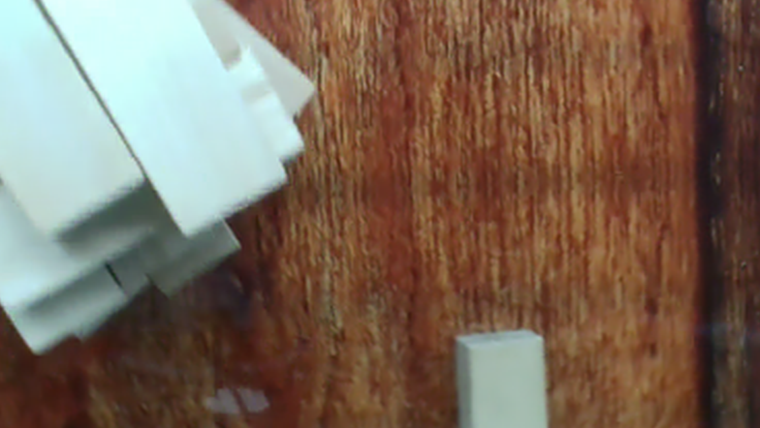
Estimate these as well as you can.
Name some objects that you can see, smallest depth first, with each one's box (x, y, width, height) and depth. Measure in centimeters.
- wooden block: [6, 267, 122, 87]; 22.1 cm
- wooden block: [147, 223, 93, 73]; 24.8 cm

